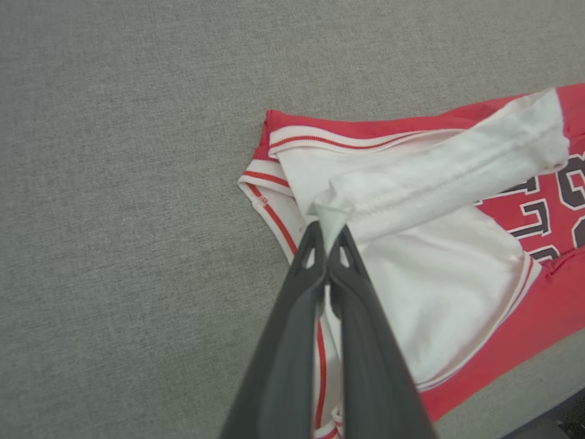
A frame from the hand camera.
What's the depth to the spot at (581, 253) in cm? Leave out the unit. 19.7
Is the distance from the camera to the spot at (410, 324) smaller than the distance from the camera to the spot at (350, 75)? Yes
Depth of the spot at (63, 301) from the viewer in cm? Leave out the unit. 16.8
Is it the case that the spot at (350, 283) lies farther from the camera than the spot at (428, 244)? No
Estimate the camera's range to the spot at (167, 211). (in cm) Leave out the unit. 18.1
